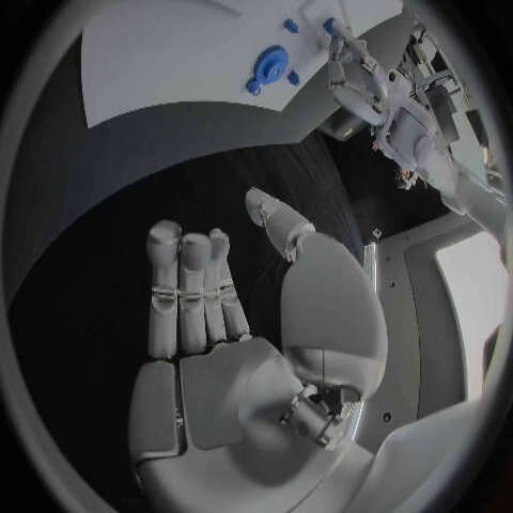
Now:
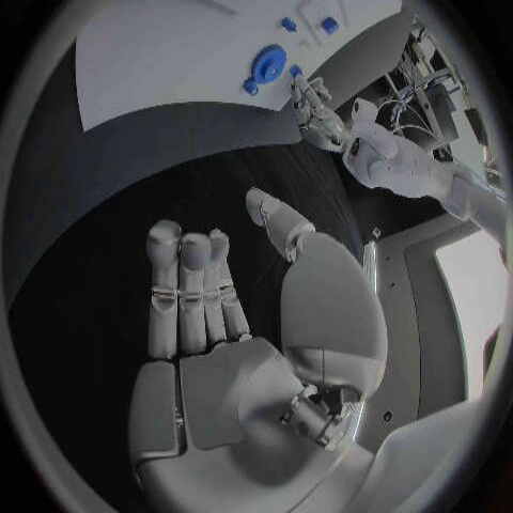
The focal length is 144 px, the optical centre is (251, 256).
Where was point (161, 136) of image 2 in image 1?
[163, 135]
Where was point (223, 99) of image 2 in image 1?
[226, 99]
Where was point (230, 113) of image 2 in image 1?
[232, 113]
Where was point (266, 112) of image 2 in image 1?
[268, 113]
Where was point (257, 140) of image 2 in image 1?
[258, 140]
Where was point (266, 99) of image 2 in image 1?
[268, 100]
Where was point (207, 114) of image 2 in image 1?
[209, 114]
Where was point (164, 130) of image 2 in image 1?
[165, 130]
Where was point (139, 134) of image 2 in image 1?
[141, 133]
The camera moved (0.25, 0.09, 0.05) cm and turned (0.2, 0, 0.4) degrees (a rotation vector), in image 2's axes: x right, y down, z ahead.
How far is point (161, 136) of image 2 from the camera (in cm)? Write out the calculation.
Same point in image 1: (163, 135)
Lens distortion: too large to triangulate
Estimated depth ≈ 17.2 cm
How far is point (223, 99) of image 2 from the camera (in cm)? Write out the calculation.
Same point in image 1: (226, 99)
Lens distortion: too large to triangulate
Estimated depth ≈ 18.4 cm
